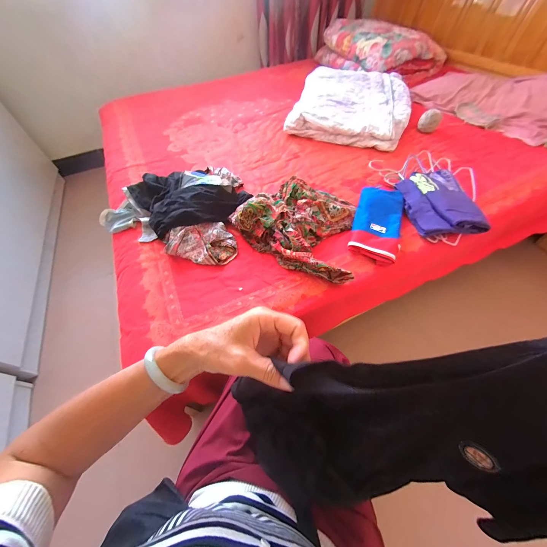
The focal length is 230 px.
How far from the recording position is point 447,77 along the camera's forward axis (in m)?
1.246

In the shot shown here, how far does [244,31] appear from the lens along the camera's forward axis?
1.716 m

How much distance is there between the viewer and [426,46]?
1367 millimetres

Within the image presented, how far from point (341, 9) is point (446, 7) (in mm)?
716

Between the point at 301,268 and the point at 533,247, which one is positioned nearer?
the point at 301,268

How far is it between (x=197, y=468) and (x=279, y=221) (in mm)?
560

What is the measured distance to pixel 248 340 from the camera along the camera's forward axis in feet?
0.768

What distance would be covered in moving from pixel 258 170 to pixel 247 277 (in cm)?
50.9

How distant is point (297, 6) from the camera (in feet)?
5.233

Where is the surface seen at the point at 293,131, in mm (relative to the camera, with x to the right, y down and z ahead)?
(90, -640, 1048)

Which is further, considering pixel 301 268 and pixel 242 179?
pixel 242 179

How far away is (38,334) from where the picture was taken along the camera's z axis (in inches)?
39.64

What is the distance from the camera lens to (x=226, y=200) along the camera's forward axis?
720 millimetres

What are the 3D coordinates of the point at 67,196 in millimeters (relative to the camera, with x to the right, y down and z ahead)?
(-1502, -560, 1704)

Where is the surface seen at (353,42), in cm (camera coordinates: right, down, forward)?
(47.9, -138.2, 139.4)

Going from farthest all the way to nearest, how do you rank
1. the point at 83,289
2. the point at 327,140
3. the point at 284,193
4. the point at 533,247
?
the point at 83,289
the point at 533,247
the point at 327,140
the point at 284,193

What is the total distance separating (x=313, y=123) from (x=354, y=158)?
0.242 metres

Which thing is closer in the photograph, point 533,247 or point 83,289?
point 533,247

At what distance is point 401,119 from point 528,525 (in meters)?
1.264

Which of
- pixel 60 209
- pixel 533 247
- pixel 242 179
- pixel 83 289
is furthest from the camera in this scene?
pixel 60 209

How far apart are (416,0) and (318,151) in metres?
1.462

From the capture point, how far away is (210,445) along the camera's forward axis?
16.03 inches

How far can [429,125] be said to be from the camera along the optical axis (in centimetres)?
102.3
